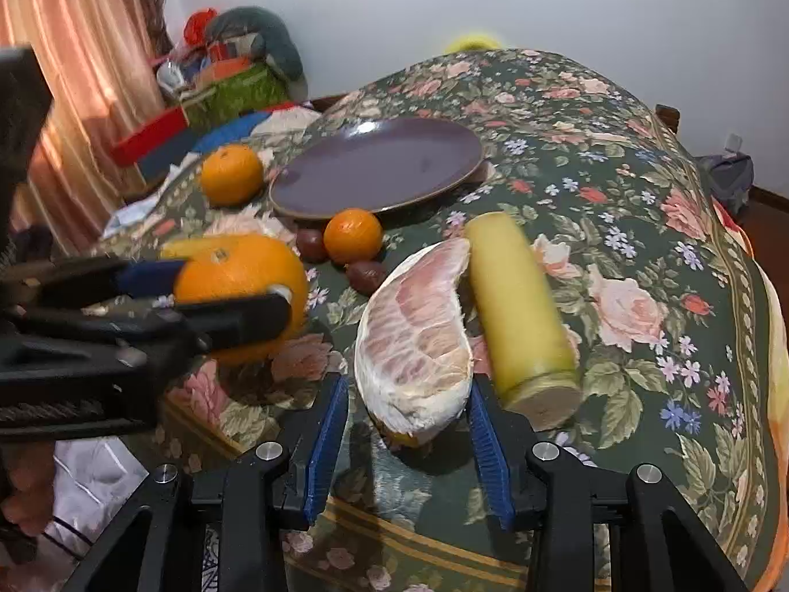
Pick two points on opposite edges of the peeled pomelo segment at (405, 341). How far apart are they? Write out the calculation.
Actual span ≈ 4.1 cm
Edge pixels: (355, 343), (468, 340)
Span in the image = √((468 - 355)² + (343 - 340)²) = 113 px
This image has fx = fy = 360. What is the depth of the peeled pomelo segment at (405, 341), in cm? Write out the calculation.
Distance from the camera = focal length × actual span / span in the image = 360 × 4.1 / 113 = 13.1 cm
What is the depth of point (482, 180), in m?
0.268
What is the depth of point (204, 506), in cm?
6.1
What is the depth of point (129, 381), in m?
0.061
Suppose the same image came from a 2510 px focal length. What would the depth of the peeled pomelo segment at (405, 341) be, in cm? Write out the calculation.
Distance from the camera = focal length × actual span / span in the image = 2510 × 4.1 / 113 = 91.1 cm
